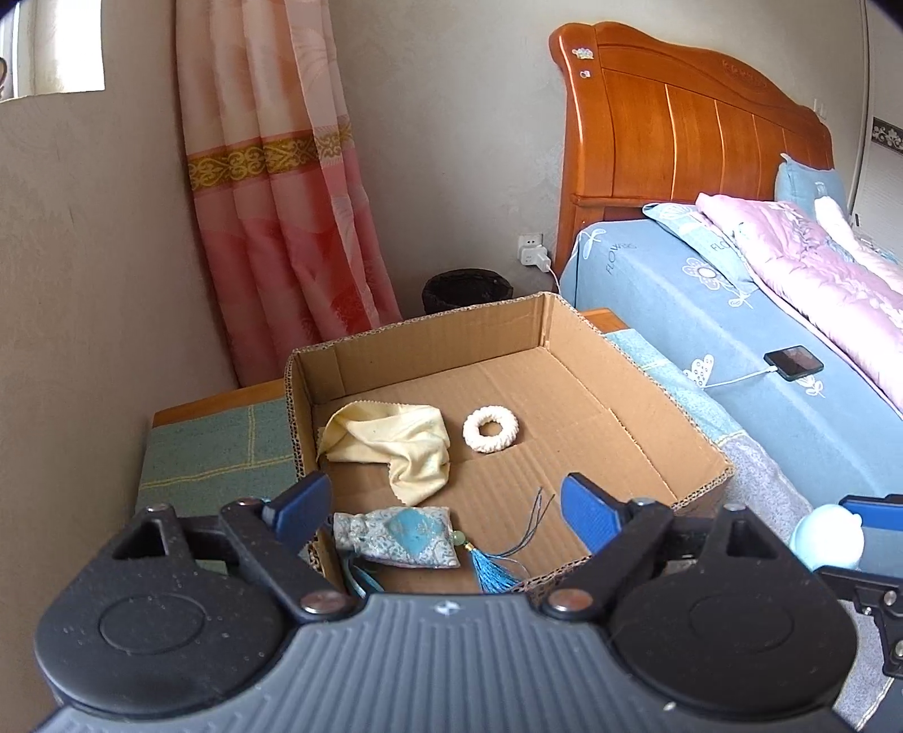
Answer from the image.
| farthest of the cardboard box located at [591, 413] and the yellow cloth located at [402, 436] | cardboard box |
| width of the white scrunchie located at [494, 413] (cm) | 4.3 |
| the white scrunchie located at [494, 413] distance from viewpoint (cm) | 33.6 |
